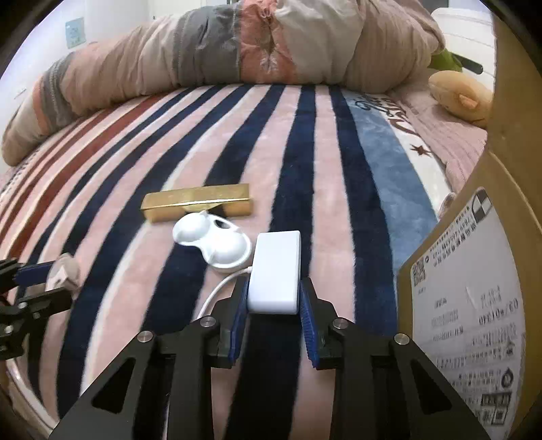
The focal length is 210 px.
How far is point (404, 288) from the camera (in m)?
0.112
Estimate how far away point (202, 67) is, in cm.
34.4
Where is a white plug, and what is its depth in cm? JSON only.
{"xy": [273, 284], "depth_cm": 10.9}
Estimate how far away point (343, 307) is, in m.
0.116
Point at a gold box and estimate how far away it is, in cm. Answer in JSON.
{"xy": [164, 205], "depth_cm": 14.5}
